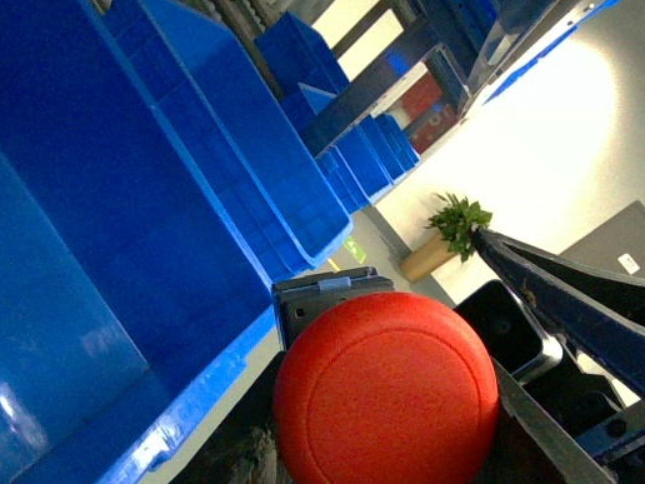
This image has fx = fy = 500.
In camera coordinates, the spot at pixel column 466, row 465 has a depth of 7.8 cm.
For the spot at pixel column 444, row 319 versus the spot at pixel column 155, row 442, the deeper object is the spot at pixel column 155, row 442.
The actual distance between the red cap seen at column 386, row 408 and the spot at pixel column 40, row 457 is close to 39.6 cm.
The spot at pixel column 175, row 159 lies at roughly 47.2 cm from the camera.
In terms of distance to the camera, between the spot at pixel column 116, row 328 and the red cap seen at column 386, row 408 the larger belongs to the spot at pixel column 116, row 328.
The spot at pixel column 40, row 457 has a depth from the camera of 37.4 cm.
